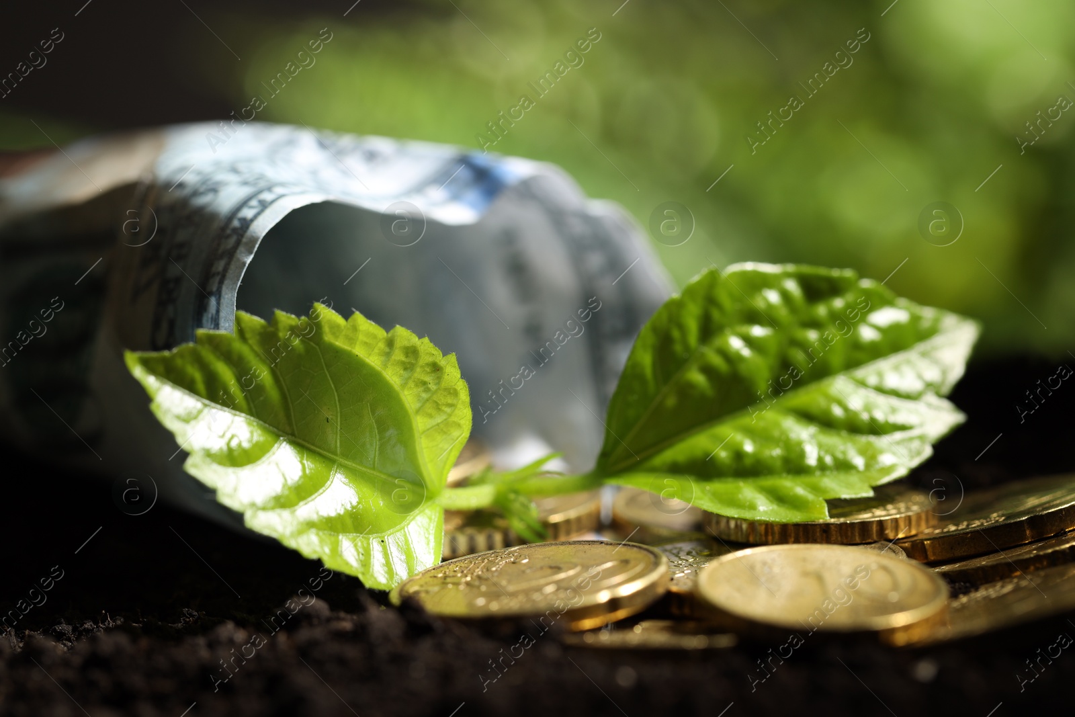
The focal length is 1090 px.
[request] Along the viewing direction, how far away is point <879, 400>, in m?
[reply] about 0.10 m
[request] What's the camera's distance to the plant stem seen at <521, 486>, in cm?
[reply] about 10 cm
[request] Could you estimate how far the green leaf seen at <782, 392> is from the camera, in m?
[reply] about 0.10 m
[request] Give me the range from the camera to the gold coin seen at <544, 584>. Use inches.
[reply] about 4 in
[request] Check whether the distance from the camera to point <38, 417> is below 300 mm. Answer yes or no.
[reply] yes
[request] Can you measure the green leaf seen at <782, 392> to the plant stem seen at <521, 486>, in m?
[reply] about 0.03 m
